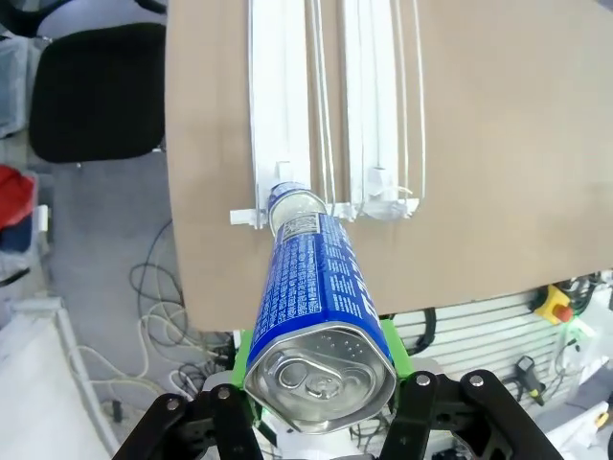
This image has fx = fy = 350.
Q: State how much farther from the camera the spot at (88, 349) is than the spot at (114, 102).
A: 0.593 m
Q: Depth of the spot at (172, 331) from the viewer?
A: 1.409 m
Q: Between the spot at (335, 214) and the spot at (46, 422), which is nearer the lens?
A: The spot at (335, 214)
Q: Compute the depth of the spot at (529, 394) in camera coordinates.
A: 0.774 m
Q: Range to the spot at (40, 64)?
A: 0.703 m
Q: Next, the distance between the spot at (40, 64) and the spot at (335, 214).
A: 0.976 m
Q: Checking: how far is the spot at (114, 102) from the spot at (46, 422)?
A: 1.313 m
